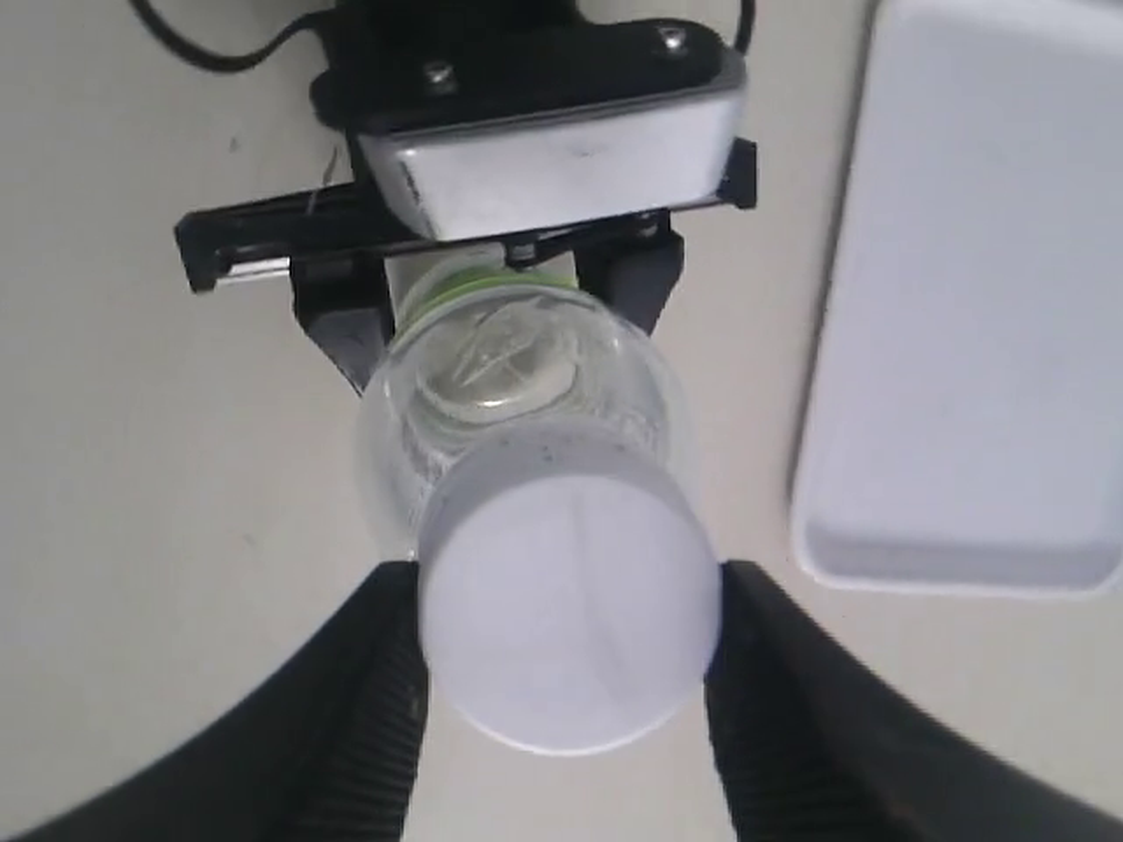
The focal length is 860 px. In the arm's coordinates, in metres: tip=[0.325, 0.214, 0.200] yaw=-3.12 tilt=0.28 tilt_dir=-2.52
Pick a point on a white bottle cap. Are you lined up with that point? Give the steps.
White bottle cap: pixel (571, 570)
Spot straight below the gripper: (418, 357)
Offset right in the picture ≈ -0.005 m, ignoring height (the point only appears right of the landing spot because of the viewpoint)
Offset up in the picture ≈ 0.015 m, ignoring height (the point only appears below the landing spot because of the viewpoint)
Picture right, in the arm's axes = (cos(yaw), sin(yaw)) = (cos(-3.12), sin(-3.12)) = (-1.000, -0.022)
Picture up, in the arm's axes = (-sin(yaw), cos(yaw)) = (0.022, -1.000)
Move = offset right * picture right + offset up * picture up = -0.005 * (-1.000, -0.022) + 0.015 * (0.022, -1.000) = (0.005, -0.015) m
Target = tip + move = (0.325, 0.214) + (0.005, -0.015) = (0.330, 0.199) m
Length of the move = sqrt(0.005^2 + (-0.015)^2) = 0.016 m
Lined up (within 0.02 m)? 0.016 < 0.02, so yes
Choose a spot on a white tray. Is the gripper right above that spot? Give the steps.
White tray: pixel (960, 460)
Spot straight below the gripper: (418, 357)
Offset right in the picture ≈ 0.259 m
Offset up in the picture ≈ -0.057 m
Picture right, in the arm's axes = (cos(yaw), sin(yaw)) = (cos(-3.12), sin(-3.12)) = (-1.000, -0.022)
Picture up, in the arm's axes = (-sin(yaw), cos(yaw)) = (0.022, -1.000)
Move = offset right * picture right + offset up * picture up = 0.259 * (-1.000, -0.022) + (-0.057) * (0.022, -1.000) = (-0.260, 0.051) m
Target = tip + move = (0.325, 0.214) + (-0.260, 0.051) = (0.065, 0.265) m
Length of the move = sqrt((-0.260)^2 + 0.051^2) = 0.265 m
Lined up (within 0.02 m)? 0.265 >= 0.02, so no
